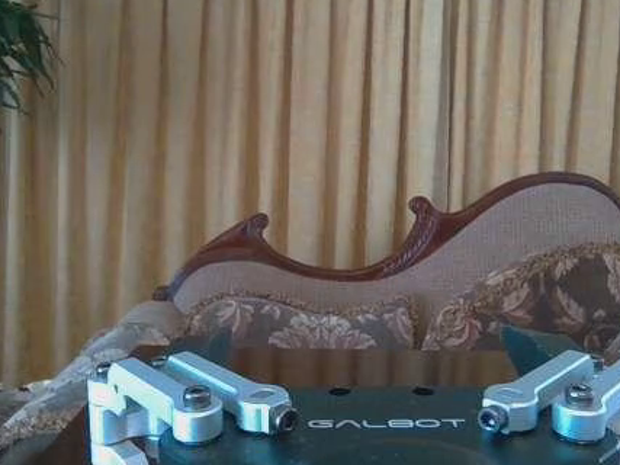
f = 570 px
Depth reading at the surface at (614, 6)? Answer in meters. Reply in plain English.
Seen from the camera, the surface at (614, 6) lies at a depth of 2.45 metres.
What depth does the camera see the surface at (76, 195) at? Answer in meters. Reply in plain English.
The distance between the lens and the surface at (76, 195) is 2.44 metres.
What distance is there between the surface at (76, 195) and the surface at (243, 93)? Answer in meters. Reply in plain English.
The direct distance between the surface at (76, 195) and the surface at (243, 93) works out to 0.82 metres.
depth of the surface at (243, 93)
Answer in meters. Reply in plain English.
The range from the camera to the surface at (243, 93) is 2.42 metres.
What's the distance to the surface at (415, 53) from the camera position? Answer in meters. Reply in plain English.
By my estimate, the surface at (415, 53) is 2.40 metres from the camera.
